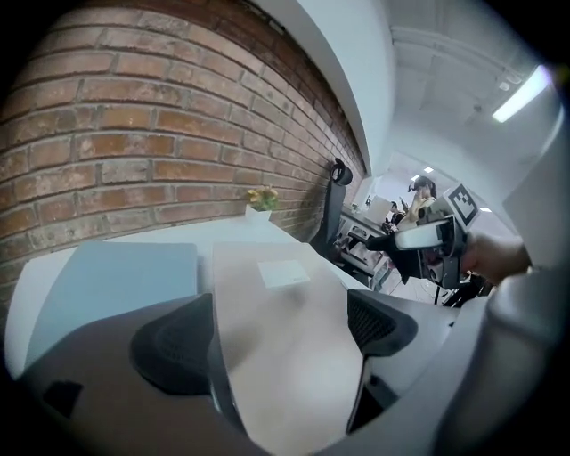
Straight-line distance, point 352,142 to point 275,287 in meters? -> around 1.361 m
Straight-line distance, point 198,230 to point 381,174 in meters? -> around 2.913 m
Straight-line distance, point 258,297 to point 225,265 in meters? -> around 0.075 m
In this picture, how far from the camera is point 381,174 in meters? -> around 2.071 m
